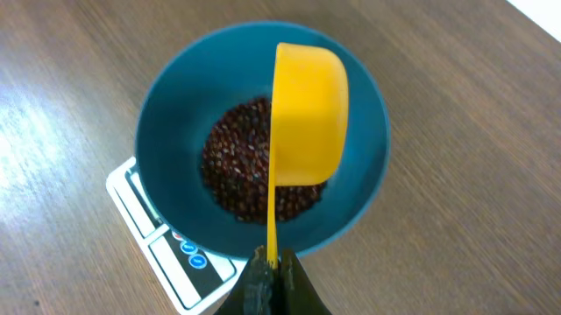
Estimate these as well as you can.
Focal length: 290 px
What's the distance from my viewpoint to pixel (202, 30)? The camera is 33.9 cm from pixel (202, 30).
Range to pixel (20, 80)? Depth: 32.8 cm.
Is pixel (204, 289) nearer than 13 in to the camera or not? Yes
